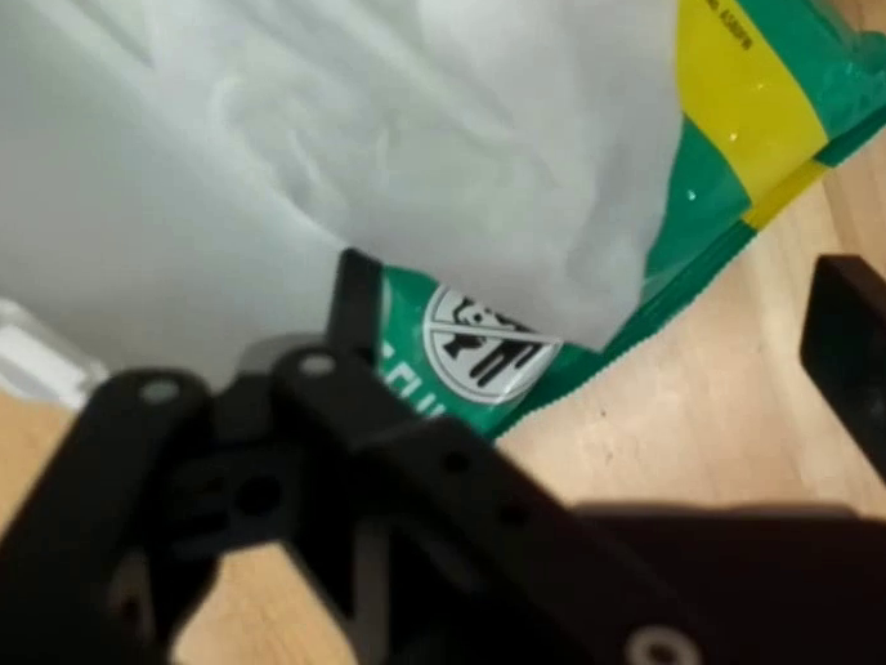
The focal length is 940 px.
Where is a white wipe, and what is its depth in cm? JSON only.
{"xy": [405, 98], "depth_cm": 14.5}
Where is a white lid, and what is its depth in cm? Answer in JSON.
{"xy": [57, 150], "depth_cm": 15.4}
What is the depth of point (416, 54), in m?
0.143
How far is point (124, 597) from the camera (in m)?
0.086
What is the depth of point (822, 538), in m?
0.094
